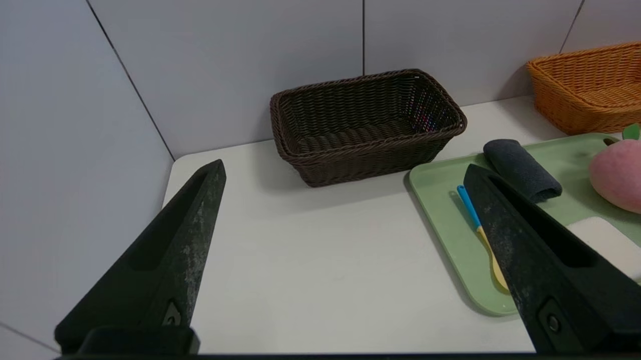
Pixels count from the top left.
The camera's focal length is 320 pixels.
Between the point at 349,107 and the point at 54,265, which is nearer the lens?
the point at 54,265
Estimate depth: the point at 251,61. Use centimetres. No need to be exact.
55 centimeters
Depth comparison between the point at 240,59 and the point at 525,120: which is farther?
the point at 525,120
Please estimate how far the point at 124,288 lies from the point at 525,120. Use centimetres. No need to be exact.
74 centimeters
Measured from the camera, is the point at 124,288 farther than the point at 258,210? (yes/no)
no
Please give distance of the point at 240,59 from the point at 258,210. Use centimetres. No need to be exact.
26 centimeters
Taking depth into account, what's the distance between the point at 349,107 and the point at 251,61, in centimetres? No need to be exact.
20 centimeters
